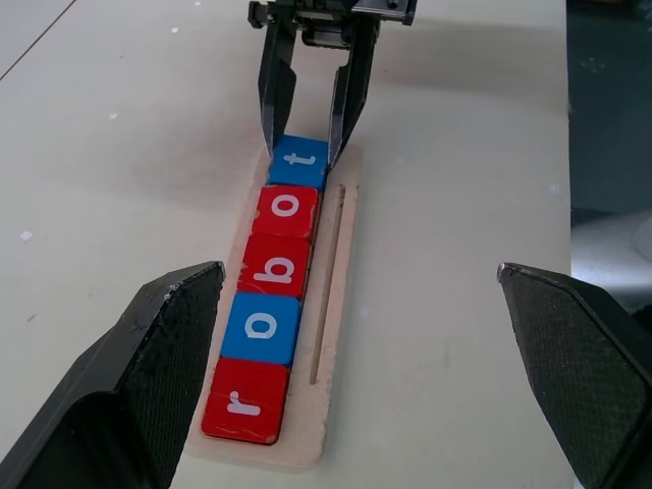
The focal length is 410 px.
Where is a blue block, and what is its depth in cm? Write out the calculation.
Position in the image: (263, 321)
Edge pixels: (229, 323), (296, 332)
Apparent size = sqrt((296 - 229)^2 + (332 - 323)^2) = 68 px
Actual size: about 3.1 cm
Depth = focal length * actual size / apparent size = 410 * 3.1 / 68 = 18.7 cm
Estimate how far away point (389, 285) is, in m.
0.197
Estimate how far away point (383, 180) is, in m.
0.227
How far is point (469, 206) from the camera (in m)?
0.218
